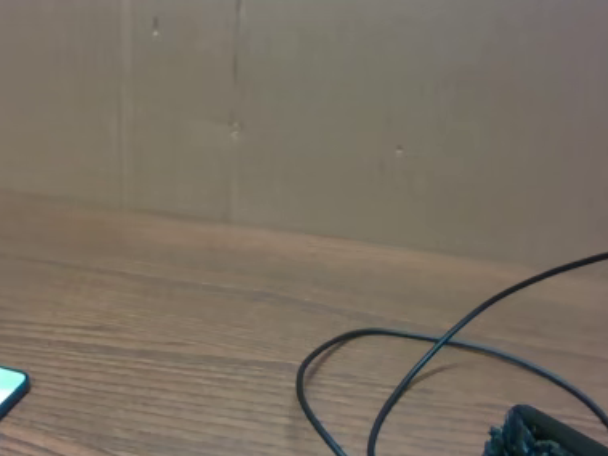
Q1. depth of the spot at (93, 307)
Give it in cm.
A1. Around 45.7 centimeters.

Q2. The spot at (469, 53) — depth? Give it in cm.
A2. I'd estimate 54.3 centimeters.

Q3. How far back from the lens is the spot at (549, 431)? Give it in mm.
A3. The camera is 86 millimeters from the spot at (549, 431).

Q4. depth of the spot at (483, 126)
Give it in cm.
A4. The camera is 56.3 centimeters from the spot at (483, 126).

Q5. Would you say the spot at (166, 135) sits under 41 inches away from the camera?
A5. yes

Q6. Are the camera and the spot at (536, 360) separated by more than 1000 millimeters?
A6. no

